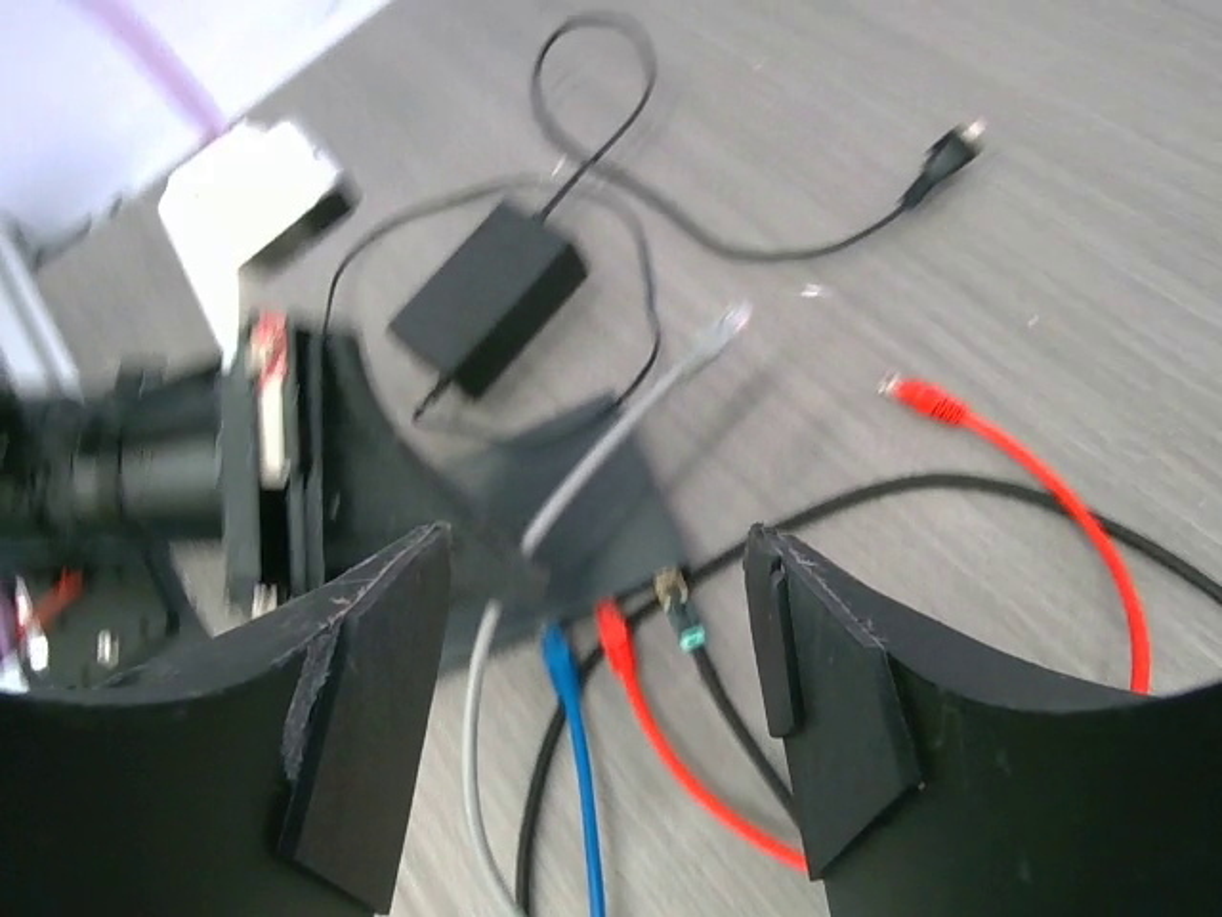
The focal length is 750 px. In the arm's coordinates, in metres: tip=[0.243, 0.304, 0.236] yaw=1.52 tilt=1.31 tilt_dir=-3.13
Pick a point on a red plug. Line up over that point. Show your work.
Red plug: pixel (923, 396)
Going straight down, the gripper lands at: (706, 687)
Gap right in the image ≈ 0.111 m
Gap up in the image ≈ 0.133 m
Image right, in the arm's axes = (cos(yaw), sin(yaw)) = (cos(1.52), sin(1.52)) = (0.051, 0.999)
Image up, in the arm's axes = (-sin(yaw), cos(yaw)) = (-0.999, 0.051)
Move = gap right × image right + gap up × image up = 0.111 × (0.051, 0.999) + 0.133 × (-0.999, 0.051) = (-0.127, 0.118) m
Target = tip + move = (0.243, 0.304) + (-0.127, 0.118) = (0.116, 0.422) m
Length of the move = √((-0.127)² + 0.118²) = 0.173 m
Lined up before the move (within 0.02 m)? 0.173 ≥ 0.02, so no
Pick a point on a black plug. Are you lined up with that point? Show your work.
Black plug: pixel (957, 148)
Going straight down, the gripper lands at: (706, 687)
Gap right in the image ≈ 0.148 m
Gap up in the image ≈ 0.269 m
Image right, in the arm's axes = (cos(yaw), sin(yaw)) = (cos(1.52), sin(1.52)) = (0.051, 0.999)
Image up, in the arm's axes = (-sin(yaw), cos(yaw)) = (-0.999, 0.051)
Move = gap right × image right + gap up × image up = 0.148 × (0.051, 0.999) + 0.269 × (-0.999, 0.051) = (-0.261, 0.162) m
Target = tip + move = (0.243, 0.304) + (-0.261, 0.162) = (-0.018, 0.466) m
Length of the move = √((-0.261)² + 0.162²) = 0.307 m
Lined up (within 0.02 m)? 0.307 ≥ 0.02, so no
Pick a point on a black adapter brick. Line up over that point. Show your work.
Black adapter brick: pixel (516, 268)
Going straight down, the gripper lands at: (706, 687)
Gap right in the image ≈ -0.091 m
Gap up in the image ≈ 0.220 m
Image right, in the arm's axes = (cos(yaw), sin(yaw)) = (cos(1.52), sin(1.52)) = (0.051, 0.999)
Image up, in the arm's axes = (-sin(yaw), cos(yaw)) = (-0.999, 0.051)
Move = gap right × image right + gap up × image up = -0.091 × (0.051, 0.999) + 0.220 × (-0.999, 0.051) = (-0.224, -0.080) m
Target = tip + move = (0.243, 0.304) + (-0.224, -0.080) = (0.019, 0.224) m
Length of the move = √((-0.224)² + (-0.080)²) = 0.238 m
Lined up before the move (within 0.02 m)? 0.238 ≥ 0.02, so no
